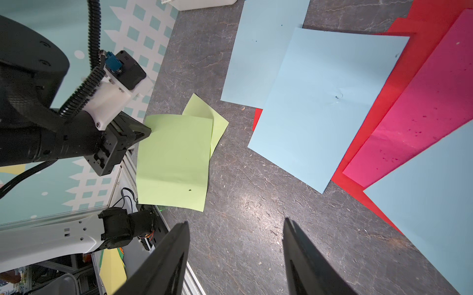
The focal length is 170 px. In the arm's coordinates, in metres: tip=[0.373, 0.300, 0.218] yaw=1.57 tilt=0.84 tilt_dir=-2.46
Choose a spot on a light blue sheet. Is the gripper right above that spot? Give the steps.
Light blue sheet: at (335, 70)
Where the gripper would land: (308, 195)
Error right in the picture: about 0.052 m
Error up in the picture: about 0.176 m
Picture right, in the arm's axes = (cos(yaw), sin(yaw)) = (cos(1.57), sin(1.57)) = (0.001, 1.000)
Picture up, in the arm's axes = (-sin(yaw), cos(yaw)) = (-1.000, 0.001)
Move = error right * picture right + error up * picture up = 0.052 * (0.001, 1.000) + 0.176 * (-1.000, 0.001) = (-0.176, 0.052) m
New position = tip + move = (0.373, 0.300) + (-0.176, 0.052) = (0.197, 0.352) m
Distance to move = sqrt((-0.176)^2 + 0.052^2) = 0.184 m
Lined up (within 0.02 m)? 0.184 >= 0.02, so no
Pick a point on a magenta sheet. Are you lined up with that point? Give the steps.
Magenta sheet: at (411, 124)
Where the gripper would land: (308, 195)
Error right in the picture: about 0.123 m
Error up in the picture: about 0.087 m
Picture right, in the arm's axes = (cos(yaw), sin(yaw)) = (cos(1.57), sin(1.57)) = (0.001, 1.000)
Picture up, in the arm's axes = (-sin(yaw), cos(yaw)) = (-1.000, 0.001)
Move = error right * picture right + error up * picture up = 0.123 * (0.001, 1.000) + 0.087 * (-1.000, 0.001) = (-0.087, 0.123) m
New position = tip + move = (0.373, 0.300) + (-0.087, 0.123) = (0.286, 0.423) m
Distance to move = sqrt((-0.087)^2 + 0.123^2) = 0.151 m
Lined up (within 0.02 m)? 0.151 >= 0.02, so no
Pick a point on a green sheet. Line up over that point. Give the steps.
Green sheet: at (197, 109)
Where the gripper would land: (308, 195)
Error right in the picture: about -0.256 m
Error up in the picture: about 0.183 m
Picture right, in the arm's axes = (cos(yaw), sin(yaw)) = (cos(1.57), sin(1.57)) = (0.001, 1.000)
Picture up, in the arm's axes = (-sin(yaw), cos(yaw)) = (-1.000, 0.001)
Move = error right * picture right + error up * picture up = -0.256 * (0.001, 1.000) + 0.183 * (-1.000, 0.001) = (-0.183, -0.256) m
New position = tip + move = (0.373, 0.300) + (-0.183, -0.256) = (0.190, 0.044) m
Distance to move = sqrt((-0.183)^2 + (-0.256)^2) = 0.315 m
Lined up already (within 0.02 m)? 0.315 >= 0.02, so no
